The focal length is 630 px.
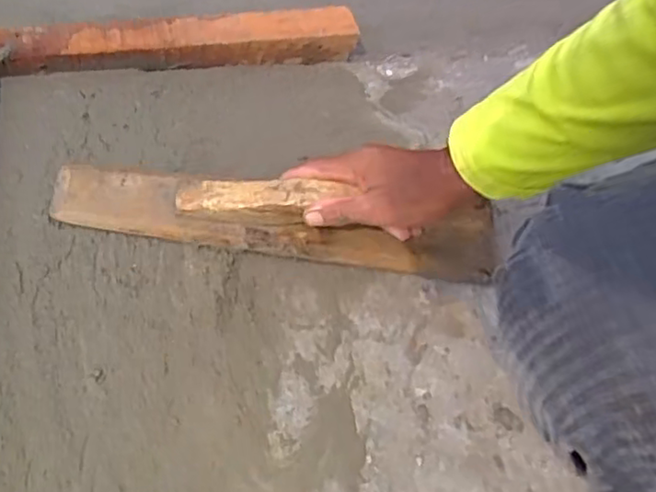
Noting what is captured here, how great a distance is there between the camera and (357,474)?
1.716 ft

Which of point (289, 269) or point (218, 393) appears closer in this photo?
point (218, 393)

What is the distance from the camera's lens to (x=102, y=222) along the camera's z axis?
534 millimetres

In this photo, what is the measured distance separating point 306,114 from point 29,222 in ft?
0.96

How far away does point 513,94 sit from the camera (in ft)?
1.55

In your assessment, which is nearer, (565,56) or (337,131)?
(565,56)

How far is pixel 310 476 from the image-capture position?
511 mm

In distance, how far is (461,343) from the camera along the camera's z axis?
0.59m

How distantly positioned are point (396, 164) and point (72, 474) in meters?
0.34

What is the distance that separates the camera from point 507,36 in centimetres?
77.0

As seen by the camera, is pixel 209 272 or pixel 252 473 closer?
pixel 252 473

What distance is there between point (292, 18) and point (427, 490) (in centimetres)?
43.6

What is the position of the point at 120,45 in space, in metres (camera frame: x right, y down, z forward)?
(-0.206, -0.199, 0.580)

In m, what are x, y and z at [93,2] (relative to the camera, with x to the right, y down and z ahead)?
(-0.274, -0.286, 0.670)

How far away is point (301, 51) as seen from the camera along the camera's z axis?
2.147 feet

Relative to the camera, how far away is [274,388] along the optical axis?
1.737 ft

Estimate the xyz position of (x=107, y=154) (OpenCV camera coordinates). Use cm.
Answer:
(-21.1, -8.6, 57.1)

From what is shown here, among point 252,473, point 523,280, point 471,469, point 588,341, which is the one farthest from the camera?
point 471,469

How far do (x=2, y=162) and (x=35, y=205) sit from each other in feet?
0.18

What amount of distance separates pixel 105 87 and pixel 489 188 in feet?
1.23

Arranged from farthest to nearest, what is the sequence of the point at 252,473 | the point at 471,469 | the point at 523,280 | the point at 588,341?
the point at 471,469 > the point at 252,473 > the point at 523,280 > the point at 588,341

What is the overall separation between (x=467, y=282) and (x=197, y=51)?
1.105ft

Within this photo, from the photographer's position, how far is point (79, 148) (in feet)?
1.86
